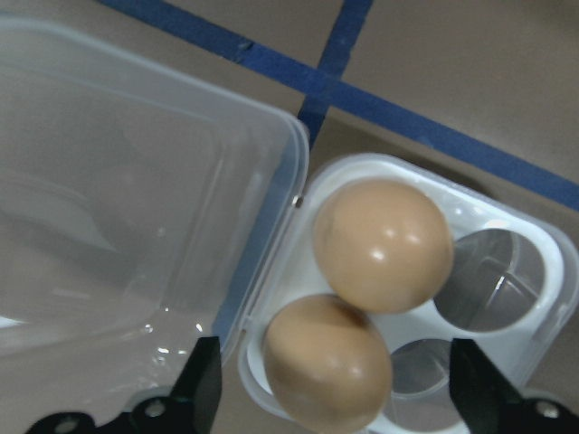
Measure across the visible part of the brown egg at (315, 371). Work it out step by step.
Physical span ≈ 3.8 cm
Edge pixels: (276, 397), (378, 332)
Apparent span = √((378 − 276)² + (397 − 332)²) = 121 px
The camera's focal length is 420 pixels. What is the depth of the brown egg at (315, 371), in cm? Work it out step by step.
Depth = focal length × physical span / apparent span = 420 × 3.8 / 121 = 13.2 cm
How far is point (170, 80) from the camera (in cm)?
16.0
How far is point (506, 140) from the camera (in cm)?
16.7
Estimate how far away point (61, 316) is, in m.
0.179
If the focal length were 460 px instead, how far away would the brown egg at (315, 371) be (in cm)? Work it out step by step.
Depth = focal length × physical span / apparent span = 460 × 3.8 / 121 = 14.4 cm
